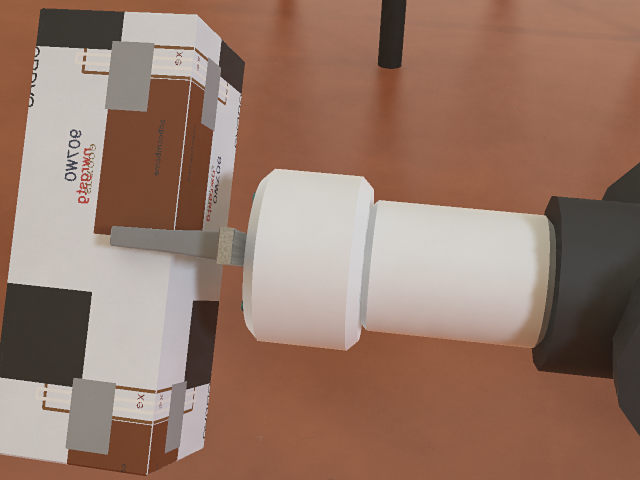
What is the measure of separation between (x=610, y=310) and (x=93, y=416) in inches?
7.92

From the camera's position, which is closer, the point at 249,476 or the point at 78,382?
the point at 78,382

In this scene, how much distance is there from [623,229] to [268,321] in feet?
0.463

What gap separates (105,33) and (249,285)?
11.7 centimetres

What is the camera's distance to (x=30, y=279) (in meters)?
0.359

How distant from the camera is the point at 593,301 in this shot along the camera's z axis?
1.098 ft

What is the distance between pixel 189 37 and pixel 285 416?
0.245 meters

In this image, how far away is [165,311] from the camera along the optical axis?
0.348 meters

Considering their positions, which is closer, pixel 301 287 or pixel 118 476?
pixel 301 287

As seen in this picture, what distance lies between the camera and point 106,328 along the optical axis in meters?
0.352

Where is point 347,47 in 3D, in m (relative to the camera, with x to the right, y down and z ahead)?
(0.034, -0.237, 1.110)

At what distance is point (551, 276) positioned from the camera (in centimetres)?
34.6

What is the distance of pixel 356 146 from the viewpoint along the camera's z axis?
0.850 metres

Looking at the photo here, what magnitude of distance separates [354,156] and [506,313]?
0.494m

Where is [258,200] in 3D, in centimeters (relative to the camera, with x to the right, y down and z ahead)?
(-2.4, -1.6, 35.6)

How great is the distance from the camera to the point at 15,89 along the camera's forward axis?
95.0cm

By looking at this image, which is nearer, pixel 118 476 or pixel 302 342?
pixel 302 342

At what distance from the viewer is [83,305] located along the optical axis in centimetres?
35.4

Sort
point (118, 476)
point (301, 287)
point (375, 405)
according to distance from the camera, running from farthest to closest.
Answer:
point (375, 405) → point (118, 476) → point (301, 287)

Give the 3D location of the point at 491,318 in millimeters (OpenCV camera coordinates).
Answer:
(67, 31, 351)

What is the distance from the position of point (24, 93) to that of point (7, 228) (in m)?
0.294

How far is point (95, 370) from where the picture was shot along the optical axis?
13.83 inches

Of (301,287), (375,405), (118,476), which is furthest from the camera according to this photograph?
(375,405)
